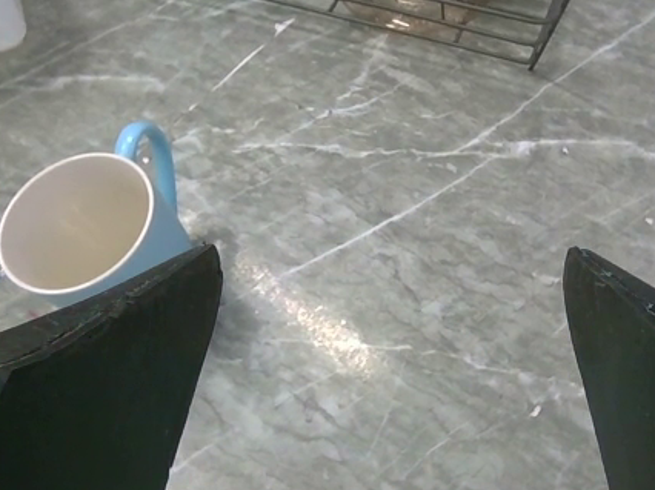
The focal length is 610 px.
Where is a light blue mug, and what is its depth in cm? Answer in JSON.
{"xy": [88, 225], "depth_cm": 35.6}
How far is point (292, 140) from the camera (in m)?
0.459
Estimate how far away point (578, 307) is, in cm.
13.7
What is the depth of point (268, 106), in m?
0.476
